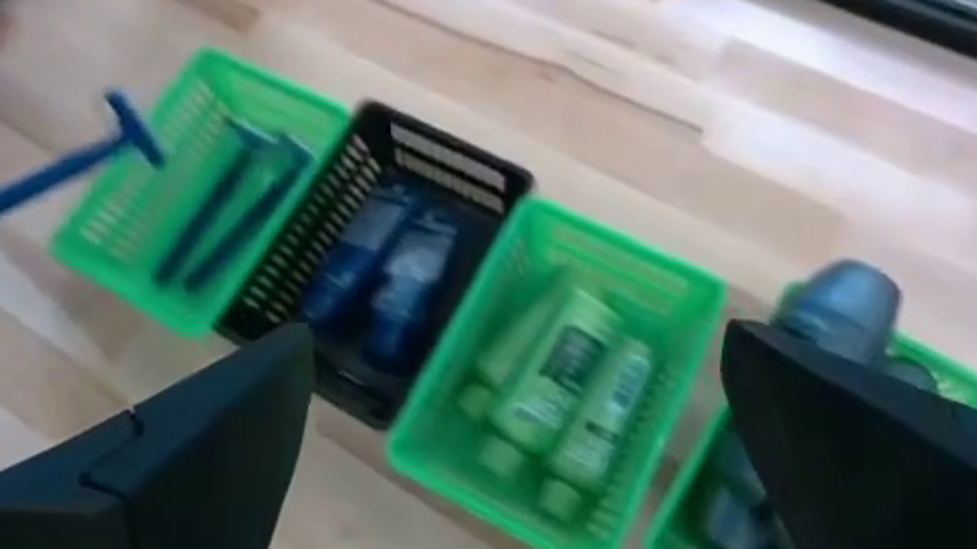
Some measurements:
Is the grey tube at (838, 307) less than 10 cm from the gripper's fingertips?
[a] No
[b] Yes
a
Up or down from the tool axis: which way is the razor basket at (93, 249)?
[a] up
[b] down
b
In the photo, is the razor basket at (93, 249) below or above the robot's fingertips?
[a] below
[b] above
b
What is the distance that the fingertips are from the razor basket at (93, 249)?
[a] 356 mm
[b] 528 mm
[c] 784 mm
a
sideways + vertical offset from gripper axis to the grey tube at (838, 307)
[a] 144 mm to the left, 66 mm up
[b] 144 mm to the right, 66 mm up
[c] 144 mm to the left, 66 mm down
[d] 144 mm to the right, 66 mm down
d
